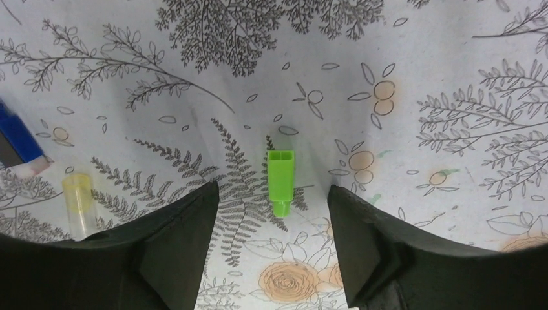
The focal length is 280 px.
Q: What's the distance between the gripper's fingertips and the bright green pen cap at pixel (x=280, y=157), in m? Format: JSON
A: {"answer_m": 0.023}
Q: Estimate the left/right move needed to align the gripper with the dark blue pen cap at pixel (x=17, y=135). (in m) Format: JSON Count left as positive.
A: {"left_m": 0.126}
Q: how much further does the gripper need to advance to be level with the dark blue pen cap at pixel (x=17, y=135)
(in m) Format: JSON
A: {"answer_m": 0.015}
